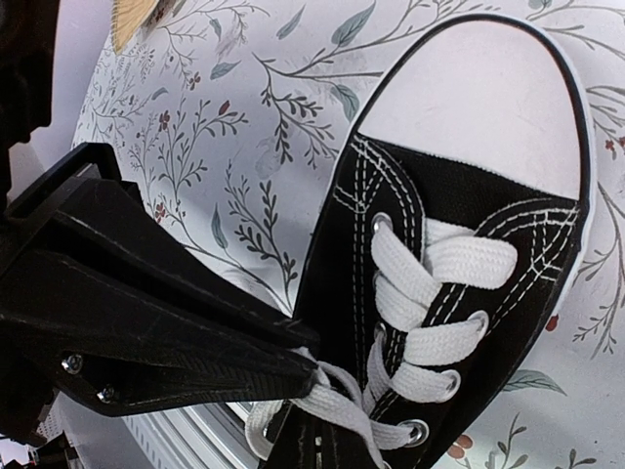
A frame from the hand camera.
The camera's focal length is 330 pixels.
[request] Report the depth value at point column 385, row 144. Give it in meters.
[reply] Estimated at 0.093 m.
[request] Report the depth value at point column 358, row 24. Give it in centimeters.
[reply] It's 14.4 cm away.
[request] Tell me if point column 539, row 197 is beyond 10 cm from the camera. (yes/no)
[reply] No
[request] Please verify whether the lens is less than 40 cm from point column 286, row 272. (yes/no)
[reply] Yes
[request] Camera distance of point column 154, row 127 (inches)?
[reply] 10.0 in from the camera.
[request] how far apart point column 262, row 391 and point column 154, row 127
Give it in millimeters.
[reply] Somewhere around 253 mm.
